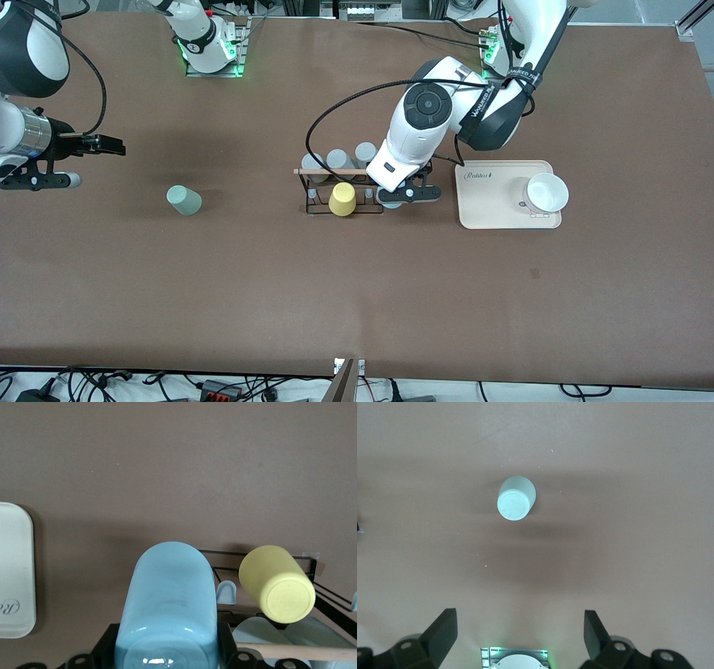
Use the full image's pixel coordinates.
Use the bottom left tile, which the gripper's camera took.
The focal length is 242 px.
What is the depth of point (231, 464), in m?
0.372
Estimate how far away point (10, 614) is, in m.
0.394
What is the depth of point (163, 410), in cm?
35.1
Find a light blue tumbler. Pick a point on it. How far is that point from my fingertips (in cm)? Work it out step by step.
Where the fingertips would meet: at (169, 633), depth ≈ 16.4 cm
Light blue tumbler: at (169, 621), depth ≈ 12.8 cm
Ahead = object depth − fingertip depth = 12.8 − 16.4 = -3.6 cm
Right of the fingertips ≈ 0.2 cm
Down from the fingertips ≈ -2.0 cm
Distance = √(ahead² + right² + down²) = √((-3.6)² + 0.2² + (-2.0)²) = 4.1 cm
